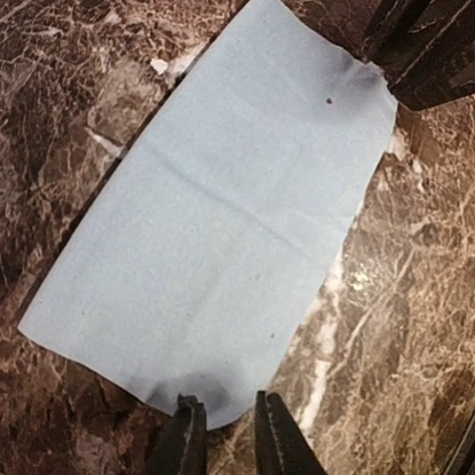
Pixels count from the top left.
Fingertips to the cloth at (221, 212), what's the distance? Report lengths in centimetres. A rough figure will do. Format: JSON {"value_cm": 6}
